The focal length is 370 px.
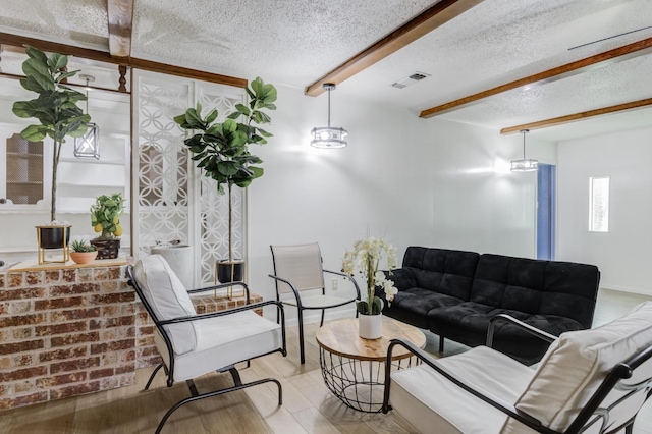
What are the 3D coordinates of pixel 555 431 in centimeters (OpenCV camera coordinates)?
(72, 67, 116)

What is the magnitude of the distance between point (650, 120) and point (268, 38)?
592 centimetres

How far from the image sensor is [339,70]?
352cm

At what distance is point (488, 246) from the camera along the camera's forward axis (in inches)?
237

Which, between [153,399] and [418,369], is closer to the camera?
[418,369]

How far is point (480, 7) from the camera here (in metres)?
2.52

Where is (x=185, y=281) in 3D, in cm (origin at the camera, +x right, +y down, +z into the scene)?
(-120, 56, 316)

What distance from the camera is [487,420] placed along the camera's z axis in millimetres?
1469

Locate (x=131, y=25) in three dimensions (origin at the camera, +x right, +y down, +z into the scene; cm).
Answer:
(-135, -133, 256)

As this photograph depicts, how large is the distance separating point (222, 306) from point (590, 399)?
8.60 feet

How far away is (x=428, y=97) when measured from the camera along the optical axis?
4559 millimetres

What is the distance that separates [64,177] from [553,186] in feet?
25.9

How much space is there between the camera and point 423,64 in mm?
3523

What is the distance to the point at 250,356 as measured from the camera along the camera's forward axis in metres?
2.23

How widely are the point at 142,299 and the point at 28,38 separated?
8.06 feet

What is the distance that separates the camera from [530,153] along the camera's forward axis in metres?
6.71

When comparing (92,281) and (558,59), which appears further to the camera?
(558,59)

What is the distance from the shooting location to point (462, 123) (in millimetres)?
5691

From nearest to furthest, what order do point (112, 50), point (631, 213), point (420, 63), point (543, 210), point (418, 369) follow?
point (418, 369) → point (112, 50) → point (420, 63) → point (631, 213) → point (543, 210)

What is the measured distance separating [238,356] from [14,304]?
4.74 feet

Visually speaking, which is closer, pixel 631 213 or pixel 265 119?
pixel 265 119

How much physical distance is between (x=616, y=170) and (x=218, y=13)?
6.74m

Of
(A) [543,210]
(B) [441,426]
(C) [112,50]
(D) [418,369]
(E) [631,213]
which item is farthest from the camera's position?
(A) [543,210]
